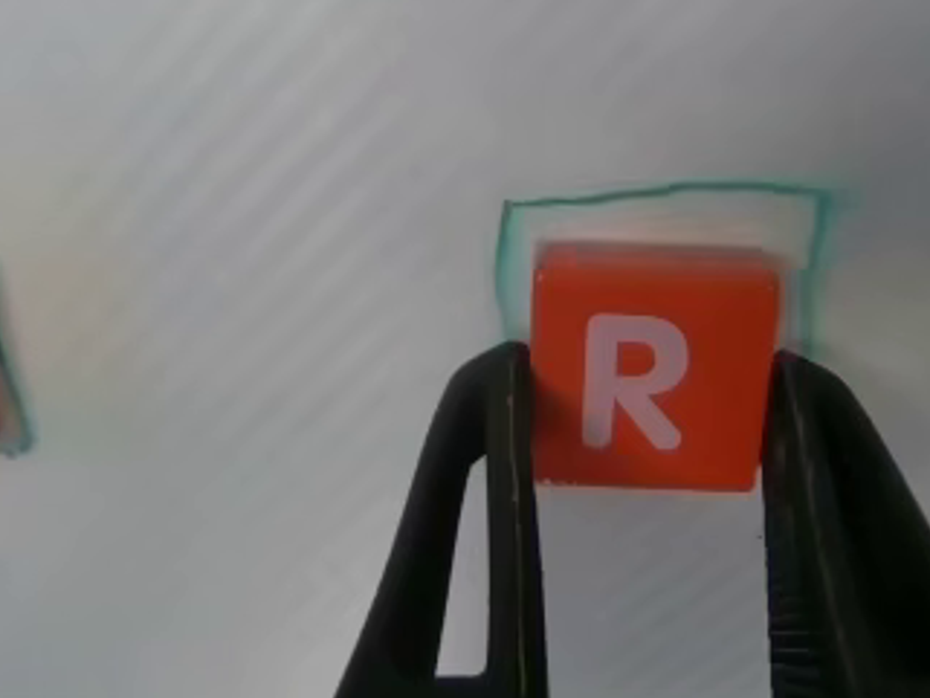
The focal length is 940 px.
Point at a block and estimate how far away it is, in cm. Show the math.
Position in the image: (656, 317)
Opposite edges: (532, 361), (770, 371)
Span in pixels = √((770 - 532)² + (371 - 361)²) = 238 px
True span ≈ 2.9 cm
Depth = focal length · true span / span in pixels = 940 · 2.9 / 238 = 11.5 cm
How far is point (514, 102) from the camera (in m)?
0.117
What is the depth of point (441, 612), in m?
0.092
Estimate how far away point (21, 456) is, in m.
0.138
